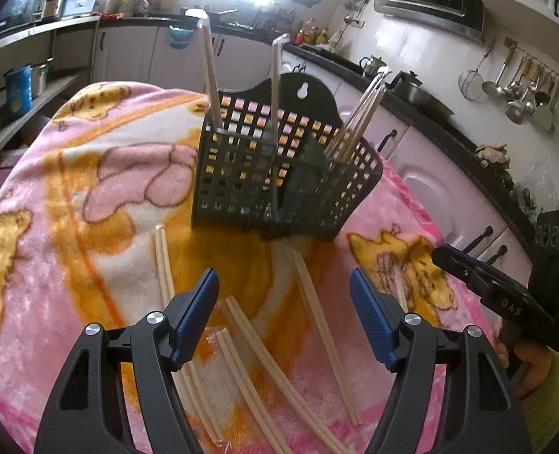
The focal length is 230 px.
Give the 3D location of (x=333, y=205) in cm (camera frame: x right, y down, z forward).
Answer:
(5.8, -2.3, 24.6)

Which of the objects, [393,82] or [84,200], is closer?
[84,200]

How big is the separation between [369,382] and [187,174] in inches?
12.42

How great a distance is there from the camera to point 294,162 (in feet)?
0.646

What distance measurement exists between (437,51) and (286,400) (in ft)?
4.972

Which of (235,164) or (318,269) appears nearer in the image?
(235,164)

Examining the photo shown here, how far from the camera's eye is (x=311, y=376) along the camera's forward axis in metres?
0.168

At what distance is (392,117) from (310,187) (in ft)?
1.861

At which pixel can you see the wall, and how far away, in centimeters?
[450,60], 71.4 centimeters

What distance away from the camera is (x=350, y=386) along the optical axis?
0.168 m

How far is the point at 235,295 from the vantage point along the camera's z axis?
197 mm

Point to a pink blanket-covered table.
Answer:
[75,240]

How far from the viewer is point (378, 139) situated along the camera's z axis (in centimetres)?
65.4

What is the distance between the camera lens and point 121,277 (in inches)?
6.45

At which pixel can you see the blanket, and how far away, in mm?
(300,342), 187 mm

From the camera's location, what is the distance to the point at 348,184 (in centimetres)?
22.7

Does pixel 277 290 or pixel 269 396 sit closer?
pixel 269 396

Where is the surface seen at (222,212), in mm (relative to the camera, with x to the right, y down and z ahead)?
(-58, -15, 231)

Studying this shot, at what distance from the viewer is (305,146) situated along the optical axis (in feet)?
0.809

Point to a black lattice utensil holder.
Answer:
[284, 178]

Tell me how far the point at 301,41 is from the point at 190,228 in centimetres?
184.5
